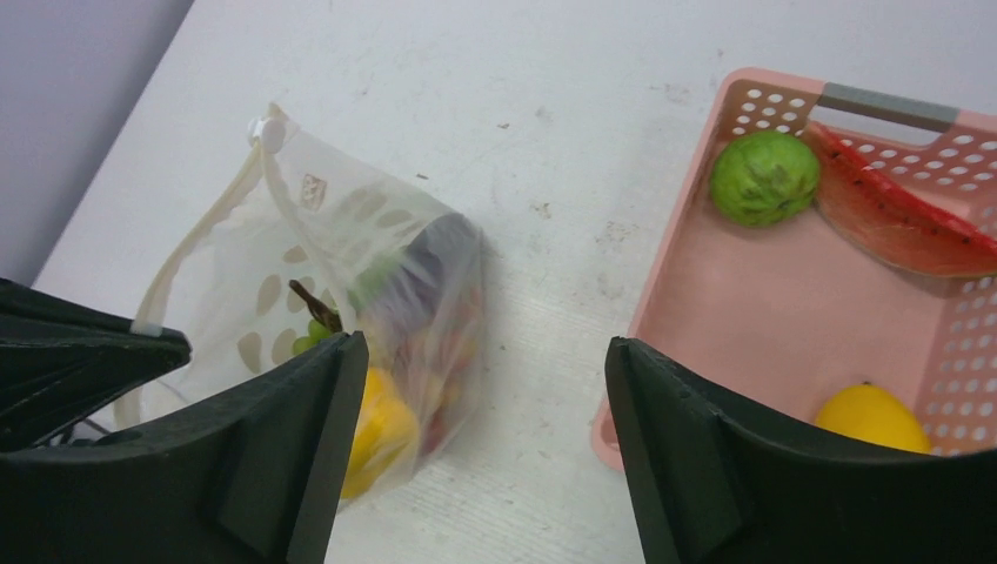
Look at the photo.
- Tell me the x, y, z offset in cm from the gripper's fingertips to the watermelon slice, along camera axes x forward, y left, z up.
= (19.3, -29.3, 4.6)
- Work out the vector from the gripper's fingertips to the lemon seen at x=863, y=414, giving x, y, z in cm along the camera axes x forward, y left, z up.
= (16.6, -23.3, -6.5)
